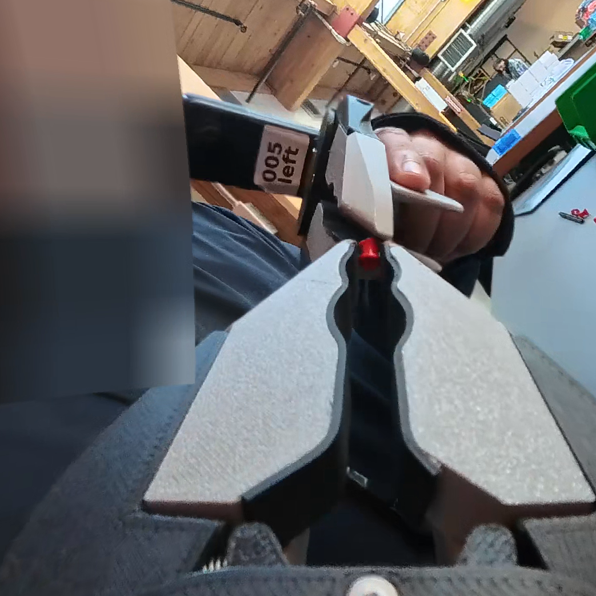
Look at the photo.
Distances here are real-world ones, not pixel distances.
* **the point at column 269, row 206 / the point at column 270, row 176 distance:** 92 centimetres
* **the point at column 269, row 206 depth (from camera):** 120 centimetres
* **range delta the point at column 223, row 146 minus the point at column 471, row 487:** 21 centimetres
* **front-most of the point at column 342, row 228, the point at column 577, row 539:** the point at column 577, row 539
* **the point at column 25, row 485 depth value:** 22 centimetres
